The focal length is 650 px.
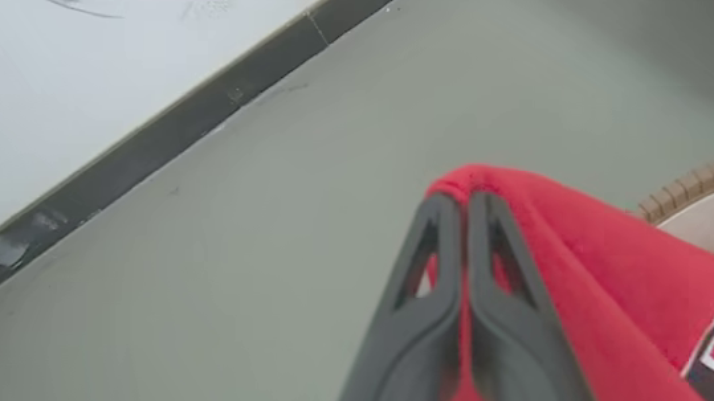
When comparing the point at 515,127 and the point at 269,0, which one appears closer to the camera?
the point at 515,127

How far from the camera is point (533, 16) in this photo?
58.3 cm

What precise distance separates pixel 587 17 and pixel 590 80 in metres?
0.078

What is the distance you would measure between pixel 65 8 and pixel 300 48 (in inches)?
8.18

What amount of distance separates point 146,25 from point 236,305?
26.4 centimetres

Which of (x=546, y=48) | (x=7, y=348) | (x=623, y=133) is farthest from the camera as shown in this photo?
(x=7, y=348)

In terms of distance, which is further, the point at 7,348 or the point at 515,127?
the point at 7,348

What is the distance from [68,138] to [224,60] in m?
0.156

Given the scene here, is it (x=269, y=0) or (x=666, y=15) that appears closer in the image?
(x=666, y=15)

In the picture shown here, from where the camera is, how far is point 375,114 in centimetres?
59.7

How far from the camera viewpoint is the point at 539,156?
1.616 ft

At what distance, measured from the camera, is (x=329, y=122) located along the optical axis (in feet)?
2.022

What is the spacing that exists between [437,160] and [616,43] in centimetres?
18.8

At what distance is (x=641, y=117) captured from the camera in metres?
0.473

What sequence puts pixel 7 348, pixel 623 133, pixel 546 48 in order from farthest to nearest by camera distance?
pixel 7 348 > pixel 546 48 > pixel 623 133

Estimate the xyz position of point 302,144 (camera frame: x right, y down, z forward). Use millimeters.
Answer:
(-49, -52, 615)

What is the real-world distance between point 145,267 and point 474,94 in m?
0.330

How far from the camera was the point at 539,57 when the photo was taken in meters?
0.550

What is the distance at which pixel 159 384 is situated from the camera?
533 mm

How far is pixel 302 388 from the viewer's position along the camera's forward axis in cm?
47.4

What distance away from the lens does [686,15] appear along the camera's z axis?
0.505m

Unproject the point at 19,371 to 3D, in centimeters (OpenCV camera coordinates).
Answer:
(-28.4, 14.5, 60.5)

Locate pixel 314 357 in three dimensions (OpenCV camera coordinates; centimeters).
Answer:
(-2.9, 11.4, 48.4)
